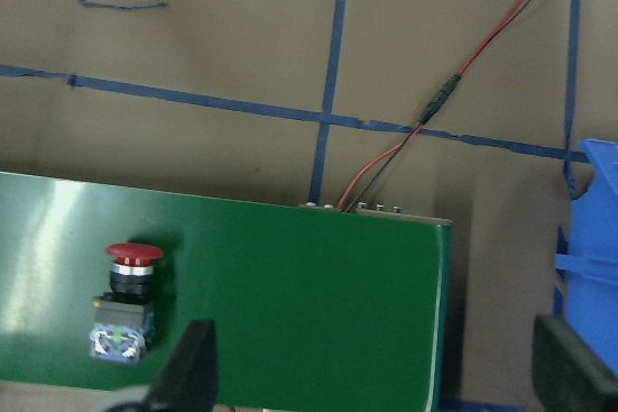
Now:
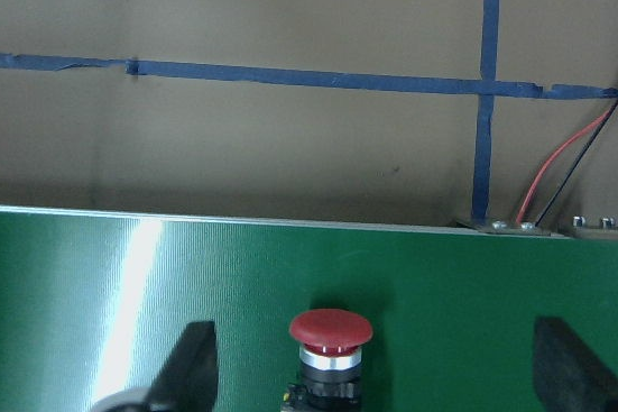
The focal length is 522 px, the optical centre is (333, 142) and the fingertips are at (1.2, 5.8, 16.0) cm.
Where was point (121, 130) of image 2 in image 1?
[57, 123]
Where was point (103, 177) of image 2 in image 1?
[40, 155]
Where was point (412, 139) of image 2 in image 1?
[270, 149]
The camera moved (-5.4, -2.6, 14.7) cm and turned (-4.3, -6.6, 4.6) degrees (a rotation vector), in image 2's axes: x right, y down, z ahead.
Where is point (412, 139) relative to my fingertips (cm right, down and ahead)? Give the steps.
In image 1: (270, 149)
Lens distortion: small
With the camera's turn undone = (270, 149) rotated by (4.3, 6.6, -4.6) degrees = (330, 112)
Parallax in x = 330 - 412 = -82 px
Pixels from centre = 330 - 333 = -3 px
Depth = (focal length × move right - pixels from centre × move ahead) / parallax = (522 × (-5.4) - (-3) × 14.7) / (-82) = (-2818.8 - (-44.1)) / (-82) = -2774.7 / (-82) = 33.8 cm
Right of the camera = (x - centre x) × depth / focal length = (412 - 333) × 33.8 / 522 = 5.1 cm
Down from the camera = (y - centre y) × depth / focal length = (139 - 142) × 33.8 / 522 = -0.2 cm
Offset = (right, down, depth) - fingertips = (5.1, -0.2, 33.8) - (1.2, 5.8, 16.0) = (3.9, -6.0, 17.8) cm
Between the fingers? no
